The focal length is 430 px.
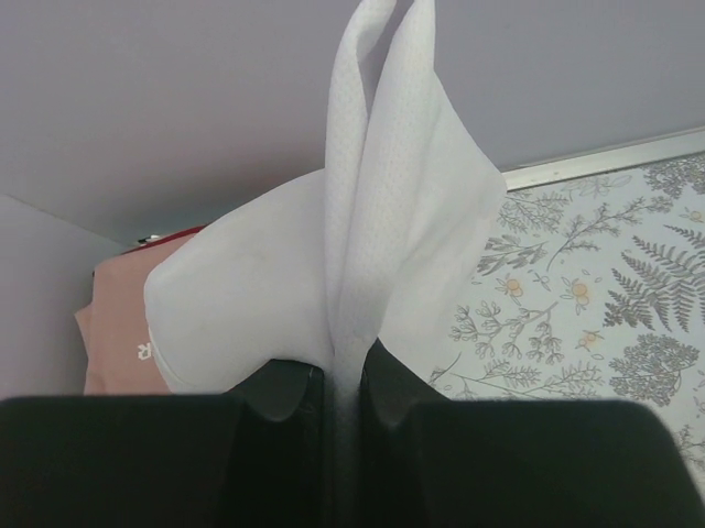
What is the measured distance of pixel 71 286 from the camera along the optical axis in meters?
0.420

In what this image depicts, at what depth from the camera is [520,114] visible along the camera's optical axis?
1.171 ft

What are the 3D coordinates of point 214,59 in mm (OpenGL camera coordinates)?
(-78, 126, -259)

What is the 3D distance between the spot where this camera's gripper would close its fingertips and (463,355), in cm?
28.2

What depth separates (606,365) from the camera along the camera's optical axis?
1.222 feet

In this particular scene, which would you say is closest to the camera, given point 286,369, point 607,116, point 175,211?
point 286,369

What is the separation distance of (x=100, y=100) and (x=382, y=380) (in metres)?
0.287

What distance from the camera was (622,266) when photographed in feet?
1.279

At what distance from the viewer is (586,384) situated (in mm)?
372

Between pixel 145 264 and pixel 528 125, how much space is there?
364 millimetres

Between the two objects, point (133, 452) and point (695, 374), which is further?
point (695, 374)

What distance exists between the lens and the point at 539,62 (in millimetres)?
297

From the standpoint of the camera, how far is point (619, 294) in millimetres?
385

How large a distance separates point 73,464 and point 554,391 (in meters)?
0.412

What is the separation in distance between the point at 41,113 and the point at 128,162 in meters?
0.074

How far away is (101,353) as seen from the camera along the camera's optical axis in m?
0.368

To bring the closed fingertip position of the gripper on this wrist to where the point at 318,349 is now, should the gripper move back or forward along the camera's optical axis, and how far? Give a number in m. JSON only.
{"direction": "back", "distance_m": 0.046}

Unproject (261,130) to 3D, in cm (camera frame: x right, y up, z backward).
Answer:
(-6.4, 10.7, -33.6)

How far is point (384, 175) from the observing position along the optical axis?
0.337ft

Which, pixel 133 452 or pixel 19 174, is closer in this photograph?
pixel 133 452

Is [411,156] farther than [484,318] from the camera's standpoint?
No

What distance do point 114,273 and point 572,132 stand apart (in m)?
0.445

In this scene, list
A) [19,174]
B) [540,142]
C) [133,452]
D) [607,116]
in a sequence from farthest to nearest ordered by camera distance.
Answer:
[540,142], [607,116], [19,174], [133,452]

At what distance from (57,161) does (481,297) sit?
38.1 centimetres

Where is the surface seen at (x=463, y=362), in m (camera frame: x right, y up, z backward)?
(0.110, -0.087, -0.399)

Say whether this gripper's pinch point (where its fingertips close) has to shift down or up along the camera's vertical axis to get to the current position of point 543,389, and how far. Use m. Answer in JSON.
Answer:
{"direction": "down", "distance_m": 0.090}

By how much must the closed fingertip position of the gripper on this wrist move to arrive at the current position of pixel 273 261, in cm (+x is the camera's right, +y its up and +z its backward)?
(-1.7, 2.0, 3.4)
